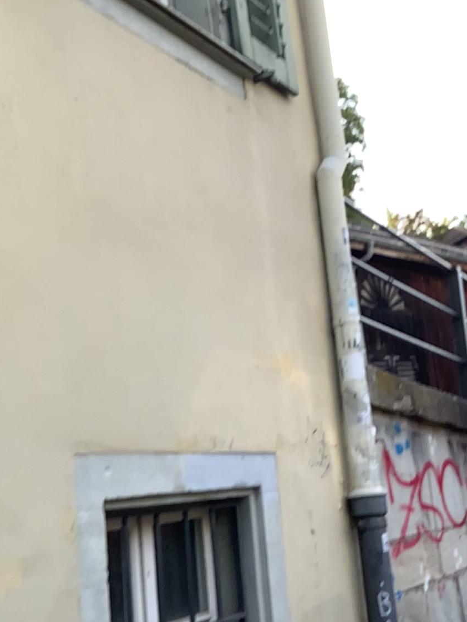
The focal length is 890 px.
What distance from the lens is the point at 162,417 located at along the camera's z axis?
2.60 metres

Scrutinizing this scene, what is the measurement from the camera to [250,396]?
3.03 meters

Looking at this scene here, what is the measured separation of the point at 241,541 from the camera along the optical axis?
297 centimetres

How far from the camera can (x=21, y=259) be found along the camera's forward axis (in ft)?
7.23

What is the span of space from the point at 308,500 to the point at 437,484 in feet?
4.72

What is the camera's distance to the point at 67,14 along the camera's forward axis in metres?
2.56

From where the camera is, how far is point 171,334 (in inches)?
106

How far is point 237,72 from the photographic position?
3.40 m

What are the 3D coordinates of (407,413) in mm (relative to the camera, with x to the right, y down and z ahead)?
(842, 493, 4302)

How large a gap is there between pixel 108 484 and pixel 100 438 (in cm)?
13

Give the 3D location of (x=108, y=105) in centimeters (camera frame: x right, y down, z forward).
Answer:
(-37, -61, 265)

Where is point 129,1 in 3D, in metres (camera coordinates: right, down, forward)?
(-0.33, -0.98, 2.81)

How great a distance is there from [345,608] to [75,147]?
1900mm

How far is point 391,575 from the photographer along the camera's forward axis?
3.56 m

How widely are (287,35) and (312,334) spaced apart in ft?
4.22

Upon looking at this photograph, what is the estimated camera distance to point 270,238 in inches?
134
